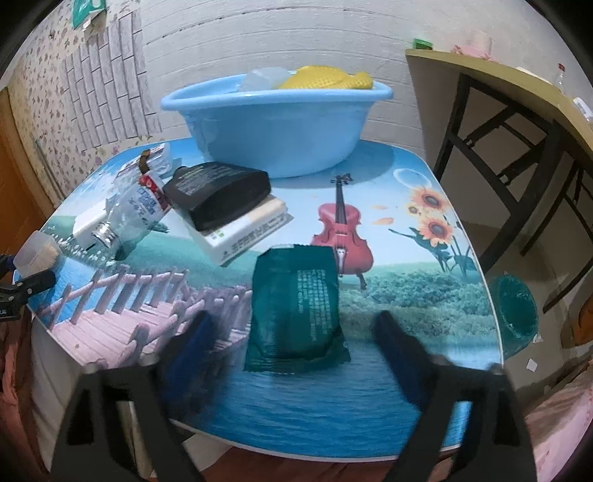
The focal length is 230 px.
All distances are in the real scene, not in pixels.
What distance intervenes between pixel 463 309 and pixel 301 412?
4.83 inches

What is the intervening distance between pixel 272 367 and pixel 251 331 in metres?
0.023

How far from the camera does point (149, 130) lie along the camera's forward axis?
0.720m

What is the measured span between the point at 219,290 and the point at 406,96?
0.780 m

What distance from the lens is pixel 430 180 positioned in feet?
0.758

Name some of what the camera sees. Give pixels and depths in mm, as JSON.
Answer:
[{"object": "box", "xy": [247, 232], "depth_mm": 147}, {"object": "basin", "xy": [274, 122], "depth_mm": 152}, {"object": "packet", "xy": [297, 315], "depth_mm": 117}, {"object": "flask", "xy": [222, 193], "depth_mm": 130}, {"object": "bottle", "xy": [130, 215], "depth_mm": 152}]

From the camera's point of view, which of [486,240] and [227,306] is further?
[486,240]

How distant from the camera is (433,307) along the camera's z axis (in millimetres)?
124

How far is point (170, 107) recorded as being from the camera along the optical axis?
0.138 m

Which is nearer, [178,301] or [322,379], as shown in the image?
[322,379]

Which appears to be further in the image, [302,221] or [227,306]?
[302,221]

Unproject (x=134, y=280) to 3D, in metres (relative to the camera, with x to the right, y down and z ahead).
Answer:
(-0.119, 0.023, 0.138)

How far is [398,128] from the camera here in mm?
640

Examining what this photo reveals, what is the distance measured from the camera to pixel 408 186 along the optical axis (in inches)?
8.61

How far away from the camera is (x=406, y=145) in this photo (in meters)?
0.684

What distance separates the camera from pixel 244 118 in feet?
0.481

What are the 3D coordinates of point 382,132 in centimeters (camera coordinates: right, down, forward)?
(30.4, -40.5, 66.5)

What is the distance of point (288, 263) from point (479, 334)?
140 mm
